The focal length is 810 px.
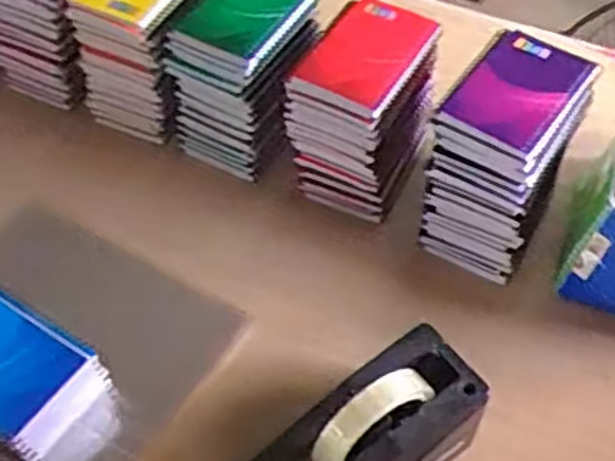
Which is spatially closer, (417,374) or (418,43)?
(417,374)

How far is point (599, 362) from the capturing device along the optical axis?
0.715 m

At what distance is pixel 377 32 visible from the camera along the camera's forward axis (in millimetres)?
746

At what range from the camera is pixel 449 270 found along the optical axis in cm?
77.4

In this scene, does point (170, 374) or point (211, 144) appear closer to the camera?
point (170, 374)

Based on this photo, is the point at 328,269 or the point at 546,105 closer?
the point at 546,105

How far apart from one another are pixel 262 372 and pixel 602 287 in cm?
30.9

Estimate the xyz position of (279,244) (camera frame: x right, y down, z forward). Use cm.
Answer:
(-2.7, 1.4, 79.4)

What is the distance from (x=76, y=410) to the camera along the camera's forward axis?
672 mm

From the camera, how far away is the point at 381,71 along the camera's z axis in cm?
71.7

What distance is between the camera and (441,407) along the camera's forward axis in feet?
1.918

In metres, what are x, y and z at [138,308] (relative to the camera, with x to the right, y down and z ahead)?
(-0.152, 0.070, 0.736)

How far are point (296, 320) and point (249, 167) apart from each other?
0.189 m

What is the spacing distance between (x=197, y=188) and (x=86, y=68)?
173mm

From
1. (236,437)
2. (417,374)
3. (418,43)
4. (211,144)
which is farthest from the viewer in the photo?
(211,144)

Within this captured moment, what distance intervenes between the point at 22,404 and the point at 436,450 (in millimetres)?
314

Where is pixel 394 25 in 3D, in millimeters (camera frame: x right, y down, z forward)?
(81, -192, 753)

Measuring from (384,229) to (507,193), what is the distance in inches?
6.38

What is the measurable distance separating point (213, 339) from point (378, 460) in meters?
0.210

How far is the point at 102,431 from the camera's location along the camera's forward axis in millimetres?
682

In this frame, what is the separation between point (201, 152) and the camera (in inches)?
33.88

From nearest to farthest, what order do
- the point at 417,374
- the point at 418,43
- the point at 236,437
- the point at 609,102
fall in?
the point at 417,374 < the point at 236,437 < the point at 418,43 < the point at 609,102

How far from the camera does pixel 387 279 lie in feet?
2.516
